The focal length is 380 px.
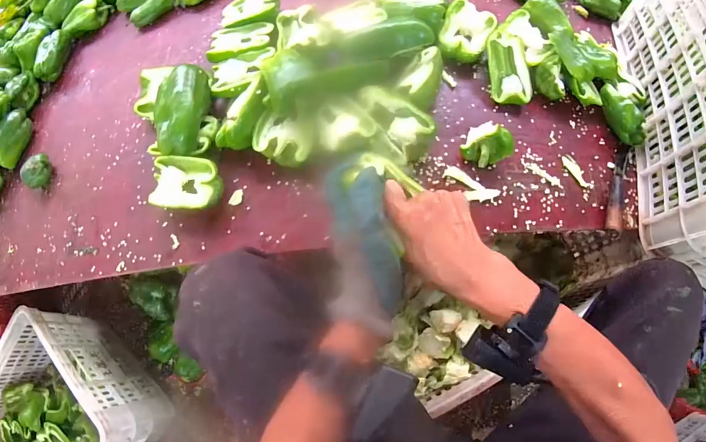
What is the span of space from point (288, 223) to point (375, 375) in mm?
235

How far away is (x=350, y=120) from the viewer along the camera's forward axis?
0.47 m

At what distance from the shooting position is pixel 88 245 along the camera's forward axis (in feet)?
1.55

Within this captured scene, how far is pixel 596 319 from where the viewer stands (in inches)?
16.63

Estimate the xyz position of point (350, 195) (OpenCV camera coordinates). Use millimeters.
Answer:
(-2, -22, 321)

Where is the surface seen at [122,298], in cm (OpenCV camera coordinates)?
(-58.0, 17.3, 80.2)

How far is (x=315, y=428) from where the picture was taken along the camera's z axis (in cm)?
28.2

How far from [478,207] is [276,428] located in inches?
13.58

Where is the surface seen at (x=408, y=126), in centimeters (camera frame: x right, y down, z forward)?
(6.6, -11.6, 44.2)

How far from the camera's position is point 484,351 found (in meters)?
0.31

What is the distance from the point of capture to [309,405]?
0.944 ft

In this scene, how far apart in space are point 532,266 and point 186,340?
630 millimetres

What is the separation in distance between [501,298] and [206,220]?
1.213 feet

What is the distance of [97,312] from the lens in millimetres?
794

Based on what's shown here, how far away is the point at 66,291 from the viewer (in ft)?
2.67

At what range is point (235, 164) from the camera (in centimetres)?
49.0
